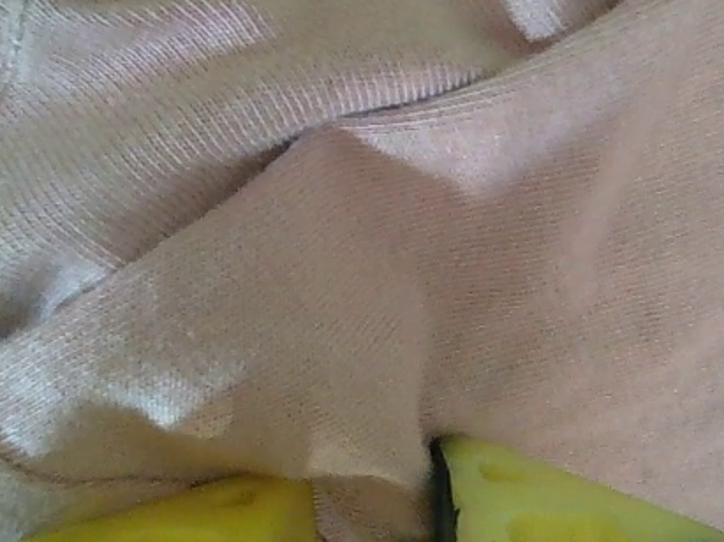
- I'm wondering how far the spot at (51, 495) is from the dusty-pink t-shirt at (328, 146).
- Around 5.0 centimeters.
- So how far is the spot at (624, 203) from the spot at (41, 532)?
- Around 8.1 centimeters.
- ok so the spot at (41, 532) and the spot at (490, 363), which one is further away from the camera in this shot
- The spot at (490, 363).
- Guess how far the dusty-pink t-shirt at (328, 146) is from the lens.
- Around 8.0 centimeters.
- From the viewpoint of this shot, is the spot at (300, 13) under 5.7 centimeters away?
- No.
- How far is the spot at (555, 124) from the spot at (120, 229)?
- Around 5.4 centimeters.
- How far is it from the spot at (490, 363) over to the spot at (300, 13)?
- Around 5.2 centimeters.
